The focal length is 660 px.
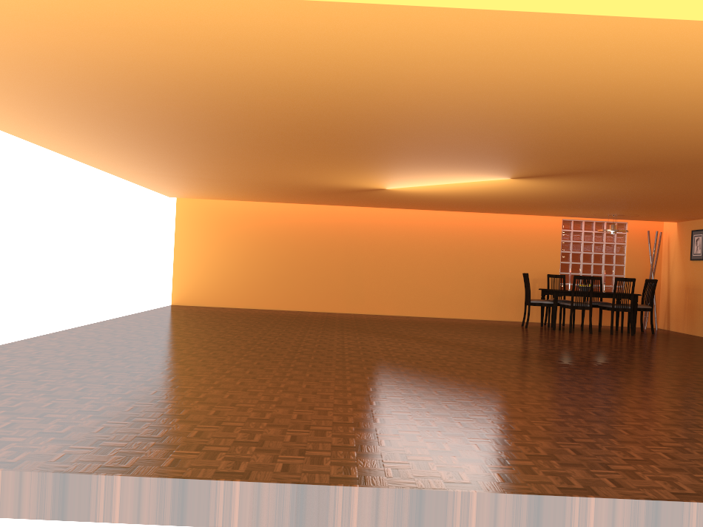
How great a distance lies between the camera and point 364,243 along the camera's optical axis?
35.2 ft

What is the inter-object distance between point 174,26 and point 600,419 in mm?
2943

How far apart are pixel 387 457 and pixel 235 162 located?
4196 mm

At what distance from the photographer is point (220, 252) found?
10.7 meters

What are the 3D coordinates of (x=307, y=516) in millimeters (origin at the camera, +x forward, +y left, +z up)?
(2318, 156, -895)

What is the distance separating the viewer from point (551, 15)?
7.73 ft

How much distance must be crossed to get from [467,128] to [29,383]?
3.11m

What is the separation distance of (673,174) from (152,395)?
4.70 metres

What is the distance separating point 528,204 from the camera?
8756mm

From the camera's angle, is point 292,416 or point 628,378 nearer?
point 292,416

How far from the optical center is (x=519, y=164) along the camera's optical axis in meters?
5.60

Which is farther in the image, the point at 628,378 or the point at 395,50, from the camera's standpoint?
the point at 628,378

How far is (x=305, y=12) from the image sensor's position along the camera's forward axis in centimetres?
244

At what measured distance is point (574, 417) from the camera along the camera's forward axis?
12.0 feet

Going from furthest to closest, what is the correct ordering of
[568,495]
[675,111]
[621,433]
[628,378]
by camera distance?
[628,378] > [675,111] > [621,433] > [568,495]

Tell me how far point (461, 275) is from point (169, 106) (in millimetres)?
7393

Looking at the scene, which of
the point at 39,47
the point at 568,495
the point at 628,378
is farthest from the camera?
the point at 628,378

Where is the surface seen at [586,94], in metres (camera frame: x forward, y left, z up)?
(3.36, -1.20, 0.86)

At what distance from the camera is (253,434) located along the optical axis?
2.94 m

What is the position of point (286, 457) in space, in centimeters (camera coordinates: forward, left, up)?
(263, 26, -78)

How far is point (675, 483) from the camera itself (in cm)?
254

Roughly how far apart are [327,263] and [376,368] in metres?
5.75

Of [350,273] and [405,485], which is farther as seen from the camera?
[350,273]
